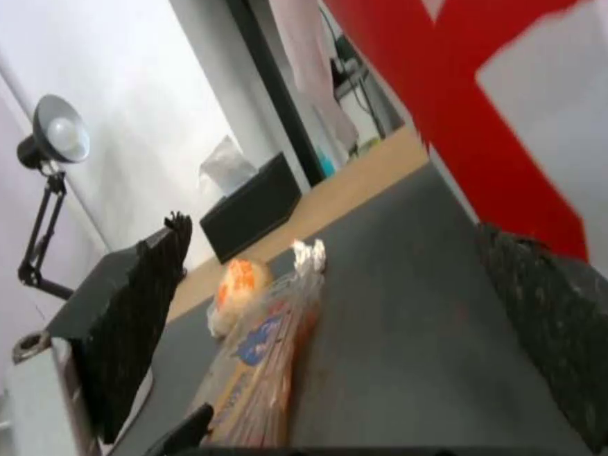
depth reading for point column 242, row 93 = 93.7 centimetres
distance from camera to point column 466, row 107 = 13.2 centimetres
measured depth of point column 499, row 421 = 17.6 centimetres
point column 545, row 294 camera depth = 9.1 centimetres
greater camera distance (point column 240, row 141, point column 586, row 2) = point column 240, row 141
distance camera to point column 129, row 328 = 8.5 centimetres
